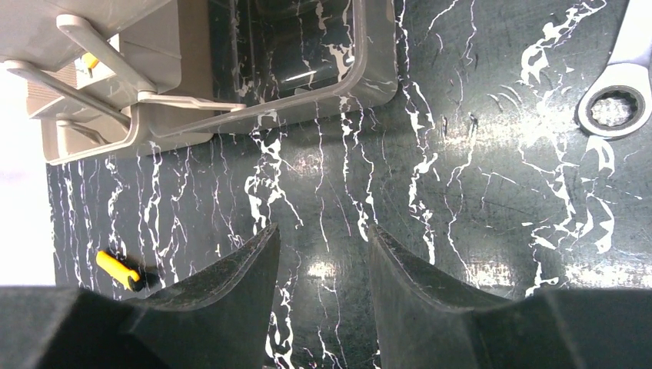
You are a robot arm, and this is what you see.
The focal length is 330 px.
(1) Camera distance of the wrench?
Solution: 20.2 cm.
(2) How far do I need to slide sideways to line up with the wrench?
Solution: Right 19.1 cm.
